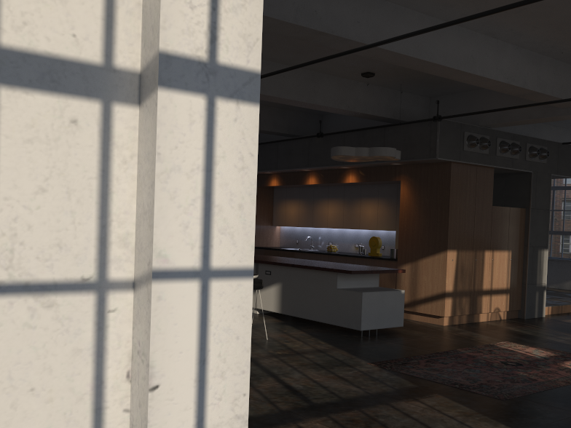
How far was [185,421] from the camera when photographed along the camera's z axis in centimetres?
216

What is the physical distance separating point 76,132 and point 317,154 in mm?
10587

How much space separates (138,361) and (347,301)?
7436 millimetres

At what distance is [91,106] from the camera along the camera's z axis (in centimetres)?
209

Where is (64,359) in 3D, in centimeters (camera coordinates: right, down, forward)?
(-71, 47, 204)

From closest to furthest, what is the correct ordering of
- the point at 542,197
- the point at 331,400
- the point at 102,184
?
the point at 102,184, the point at 331,400, the point at 542,197

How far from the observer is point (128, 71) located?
7.12 feet

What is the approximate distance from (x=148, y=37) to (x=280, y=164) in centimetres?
1131

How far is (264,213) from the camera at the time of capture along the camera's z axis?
1516 cm

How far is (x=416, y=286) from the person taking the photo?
11078mm

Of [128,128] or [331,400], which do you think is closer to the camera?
[128,128]

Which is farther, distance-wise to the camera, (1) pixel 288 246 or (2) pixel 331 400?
(1) pixel 288 246

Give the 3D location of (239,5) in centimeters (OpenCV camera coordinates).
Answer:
(-16, -73, 228)

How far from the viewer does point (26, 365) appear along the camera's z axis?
1966 mm

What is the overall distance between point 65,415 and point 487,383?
551 cm

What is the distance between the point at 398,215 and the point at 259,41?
10.2m

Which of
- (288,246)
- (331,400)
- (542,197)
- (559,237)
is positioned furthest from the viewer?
(559,237)

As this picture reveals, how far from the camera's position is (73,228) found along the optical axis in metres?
2.06

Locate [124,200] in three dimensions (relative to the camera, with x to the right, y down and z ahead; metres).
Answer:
(-0.54, -0.04, 2.16)

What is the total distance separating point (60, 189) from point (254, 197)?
26.3 inches

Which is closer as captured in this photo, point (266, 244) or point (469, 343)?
point (469, 343)

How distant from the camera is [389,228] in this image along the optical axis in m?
12.4

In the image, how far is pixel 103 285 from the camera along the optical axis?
212cm
